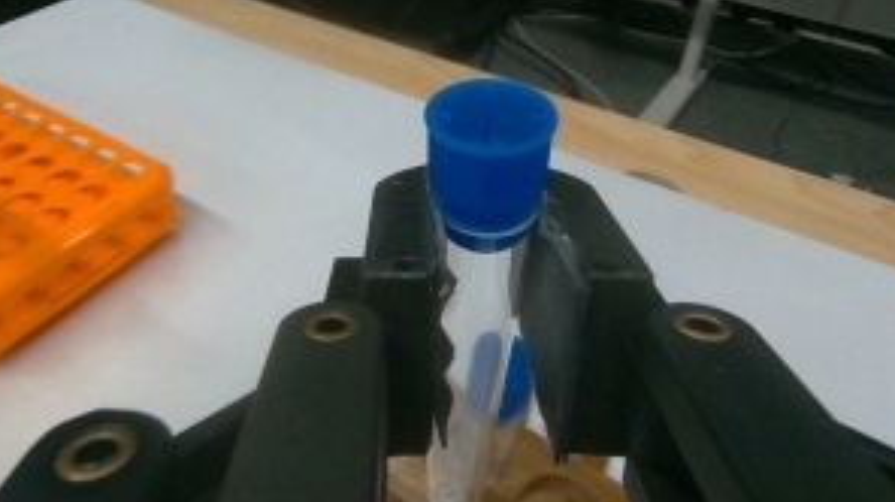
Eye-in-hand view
Input: Depth estimate for the blue cap at pixel (488, 116), please.
Output: about 7.5 cm
Input: Depth estimate for the orange tube rack at pixel (58, 198), please.
Output: about 32.4 cm
Input: narrower than 3 cm, the blue cap at pixel (488, 116)?
Output: yes
Input: How big is the blue cap at pixel (488, 116) along its longest side?
Output: about 2.1 cm
